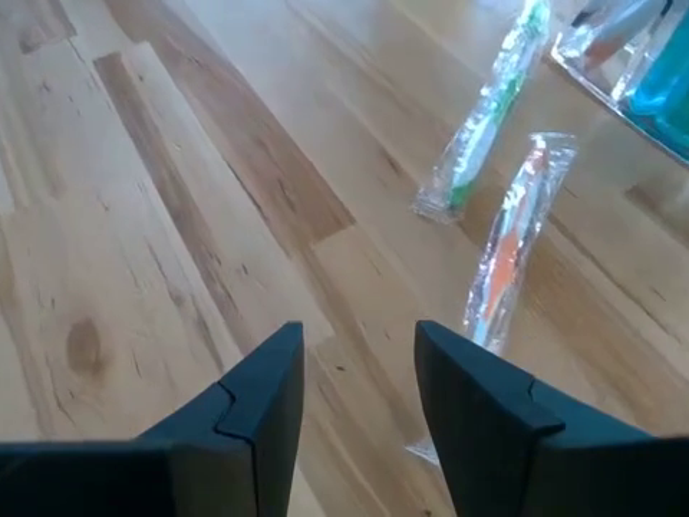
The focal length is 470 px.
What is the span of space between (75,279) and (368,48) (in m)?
0.247

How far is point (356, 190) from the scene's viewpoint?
0.268m

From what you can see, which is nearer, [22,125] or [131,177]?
[131,177]

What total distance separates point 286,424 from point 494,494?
34 mm

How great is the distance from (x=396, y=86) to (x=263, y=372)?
276mm

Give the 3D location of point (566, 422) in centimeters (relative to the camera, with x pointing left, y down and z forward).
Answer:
(-2.9, 2.2, 6.3)

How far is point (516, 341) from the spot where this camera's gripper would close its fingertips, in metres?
0.136

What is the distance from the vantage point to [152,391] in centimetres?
20.9

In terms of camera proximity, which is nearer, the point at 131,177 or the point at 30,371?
the point at 30,371

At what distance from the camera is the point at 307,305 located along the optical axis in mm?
231

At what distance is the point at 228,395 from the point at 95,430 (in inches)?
6.74

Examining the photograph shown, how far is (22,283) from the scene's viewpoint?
0.782ft

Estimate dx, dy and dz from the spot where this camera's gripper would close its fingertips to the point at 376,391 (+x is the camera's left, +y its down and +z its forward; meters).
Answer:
(-0.009, 0.041, 0.100)

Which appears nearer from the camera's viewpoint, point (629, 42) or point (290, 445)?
point (290, 445)

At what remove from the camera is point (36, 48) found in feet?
1.126

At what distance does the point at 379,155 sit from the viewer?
0.923ft

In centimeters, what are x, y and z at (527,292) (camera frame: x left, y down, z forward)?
(-9.0, 1.7, 23.4)

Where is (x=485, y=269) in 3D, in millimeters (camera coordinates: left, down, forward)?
(-72, 5, 241)

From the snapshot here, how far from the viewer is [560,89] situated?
1.013ft

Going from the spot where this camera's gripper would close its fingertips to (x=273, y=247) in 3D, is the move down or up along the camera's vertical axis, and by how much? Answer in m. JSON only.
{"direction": "up", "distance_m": 0.024}

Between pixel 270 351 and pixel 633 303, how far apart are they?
0.689ft

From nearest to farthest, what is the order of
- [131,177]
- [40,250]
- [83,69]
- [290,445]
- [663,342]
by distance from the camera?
[290,445] → [663,342] → [40,250] → [131,177] → [83,69]

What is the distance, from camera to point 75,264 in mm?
244

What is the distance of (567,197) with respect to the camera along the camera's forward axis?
26.3 cm

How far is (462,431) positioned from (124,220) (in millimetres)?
236

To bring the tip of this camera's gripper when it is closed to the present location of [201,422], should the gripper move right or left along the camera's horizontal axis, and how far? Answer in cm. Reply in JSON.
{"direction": "left", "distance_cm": 2.4}

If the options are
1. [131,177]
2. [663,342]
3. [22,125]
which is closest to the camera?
[663,342]
